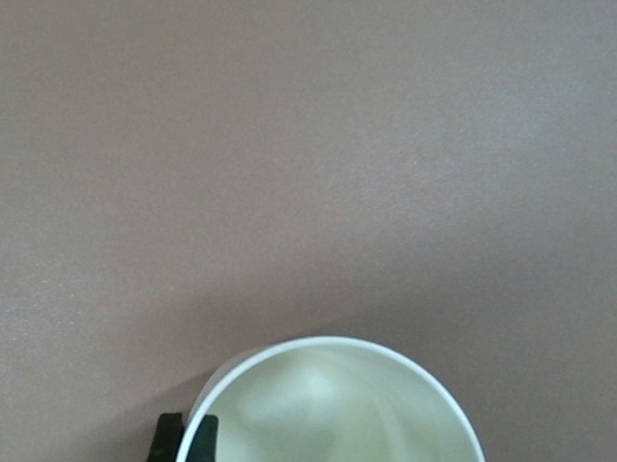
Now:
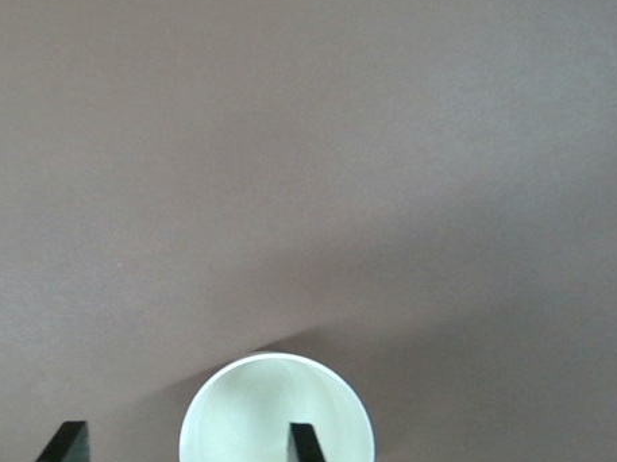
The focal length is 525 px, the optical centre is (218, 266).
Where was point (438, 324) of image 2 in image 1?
[412, 275]
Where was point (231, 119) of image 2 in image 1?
[151, 17]
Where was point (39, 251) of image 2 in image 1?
out of view
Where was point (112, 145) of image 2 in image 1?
out of view
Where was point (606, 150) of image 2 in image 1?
[593, 72]
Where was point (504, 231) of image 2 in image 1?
[485, 162]
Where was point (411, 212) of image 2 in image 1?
[374, 137]
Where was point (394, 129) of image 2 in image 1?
[352, 37]
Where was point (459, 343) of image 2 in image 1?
[439, 299]
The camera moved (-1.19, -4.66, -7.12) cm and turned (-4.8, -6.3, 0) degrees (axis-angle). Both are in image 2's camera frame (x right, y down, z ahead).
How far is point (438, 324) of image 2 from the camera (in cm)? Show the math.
Match in image 1: (412, 275)
Lens distortion: small
Without the rotation = (412, 275) rotated by (4.8, 6.3, 0) degrees = (481, 230)
Shift in y = 230 − 324 = -94 px
Pixels from centre = 230 − 266 = -36 px
Depth = (focal length × move down − pixels from centre × move ahead) / shift = (525 × (-4.66) − (-36) × (-7.12)) / (-94) = (-2446.5 − 256.32) / (-94) = -2702.82 / (-94) = 28.8 cm
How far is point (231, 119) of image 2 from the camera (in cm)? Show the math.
Match in image 1: (151, 17)
Lens distortion: small
Without the rotation = (151, 17) rotated by (4.8, 6.3, 0) degrees = (207, -37)
Shift in y = -37 − 119 = -156 px
Pixels from centre = -37 − 266 = -303 px
Depth = (focal length × move down − pixels from centre × move ahead) / shift = (525 × (-4.66) − (-303) × (-7.12)) / (-156) = (-2446.5 − 2157.36) / (-156) = -4603.86 / (-156) = 29.5 cm
